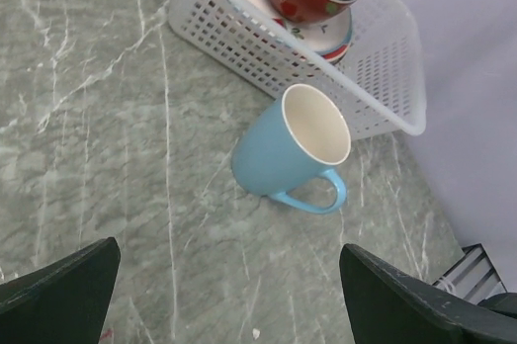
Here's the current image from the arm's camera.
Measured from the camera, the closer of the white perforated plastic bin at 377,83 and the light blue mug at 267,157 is the light blue mug.
